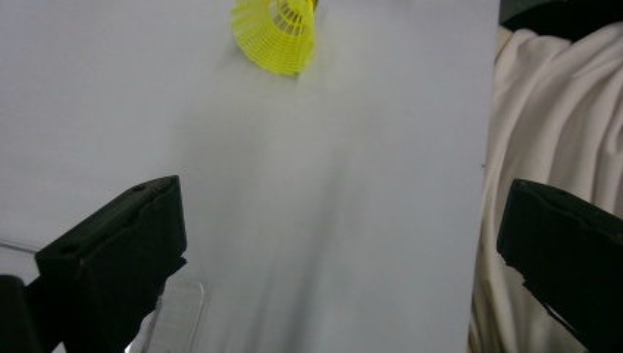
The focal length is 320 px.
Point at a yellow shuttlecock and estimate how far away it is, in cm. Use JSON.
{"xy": [271, 22], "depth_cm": 25.5}
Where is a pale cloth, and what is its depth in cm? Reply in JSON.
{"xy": [554, 146], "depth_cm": 24.6}
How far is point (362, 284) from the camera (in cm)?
21.3
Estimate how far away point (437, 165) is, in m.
0.24
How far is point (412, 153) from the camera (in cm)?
24.1
